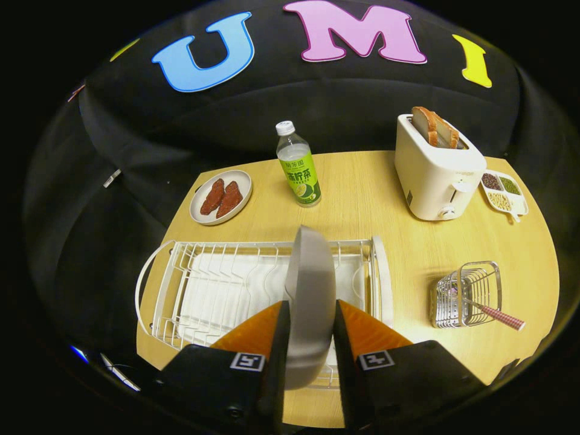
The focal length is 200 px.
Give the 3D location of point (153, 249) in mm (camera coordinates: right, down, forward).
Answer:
(-694, 172, 807)

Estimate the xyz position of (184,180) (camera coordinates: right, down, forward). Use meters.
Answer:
(-0.456, -0.185, 0.753)

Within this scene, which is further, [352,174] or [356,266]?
[352,174]

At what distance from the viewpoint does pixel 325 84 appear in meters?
0.39

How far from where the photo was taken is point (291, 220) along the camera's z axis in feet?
1.38

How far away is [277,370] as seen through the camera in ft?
0.20

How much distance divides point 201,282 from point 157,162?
622 millimetres

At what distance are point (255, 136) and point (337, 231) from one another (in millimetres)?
423

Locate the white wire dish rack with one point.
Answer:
[211, 284]

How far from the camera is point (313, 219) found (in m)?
0.41

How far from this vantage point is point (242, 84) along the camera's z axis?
40.4 cm

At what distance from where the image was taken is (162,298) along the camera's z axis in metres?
0.30

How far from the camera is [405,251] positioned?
30.3cm

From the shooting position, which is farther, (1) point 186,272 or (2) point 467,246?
(1) point 186,272

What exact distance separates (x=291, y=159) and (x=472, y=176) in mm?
305

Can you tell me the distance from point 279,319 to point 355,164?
19.20 inches

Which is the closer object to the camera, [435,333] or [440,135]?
[435,333]

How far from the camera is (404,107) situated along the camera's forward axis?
409 mm
